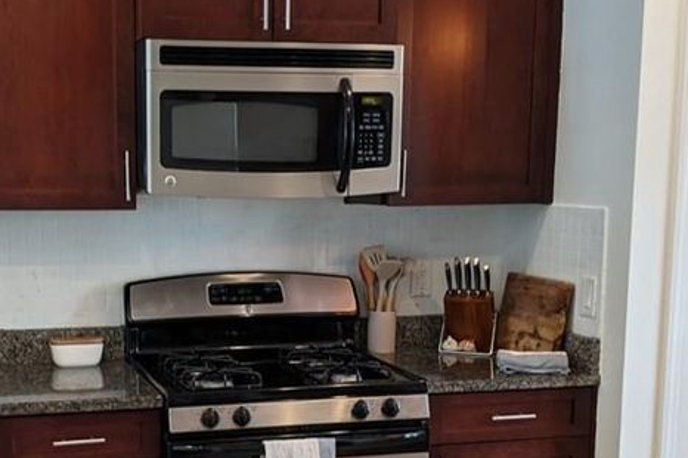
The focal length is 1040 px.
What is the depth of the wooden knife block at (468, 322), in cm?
346.3
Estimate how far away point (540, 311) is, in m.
3.328
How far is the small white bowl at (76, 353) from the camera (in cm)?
318.9
